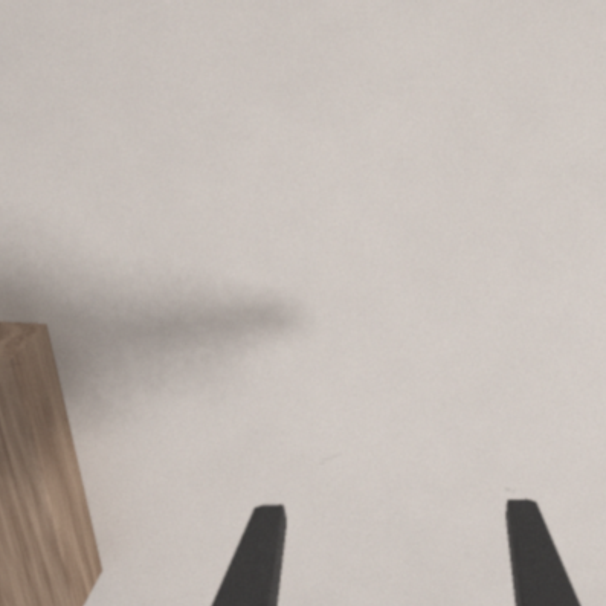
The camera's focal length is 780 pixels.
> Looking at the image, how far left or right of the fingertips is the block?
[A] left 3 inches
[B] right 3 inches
A
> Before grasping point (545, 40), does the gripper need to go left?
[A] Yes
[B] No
B
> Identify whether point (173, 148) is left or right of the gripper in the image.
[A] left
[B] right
A
